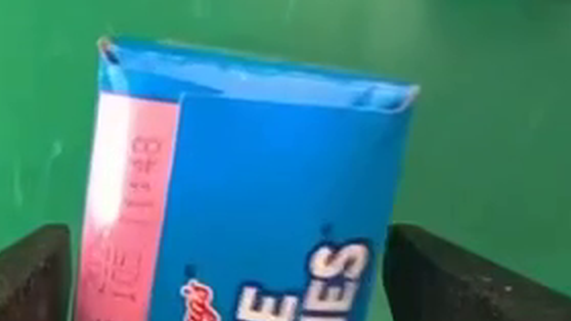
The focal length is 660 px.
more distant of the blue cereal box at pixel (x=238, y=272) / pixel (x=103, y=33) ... pixel (x=103, y=33)
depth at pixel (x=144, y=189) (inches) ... 3.4
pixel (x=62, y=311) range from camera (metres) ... 0.097
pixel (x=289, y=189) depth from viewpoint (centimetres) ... 8.7
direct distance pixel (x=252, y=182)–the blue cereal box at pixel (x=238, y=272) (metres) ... 0.012
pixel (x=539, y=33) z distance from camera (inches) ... 8.2
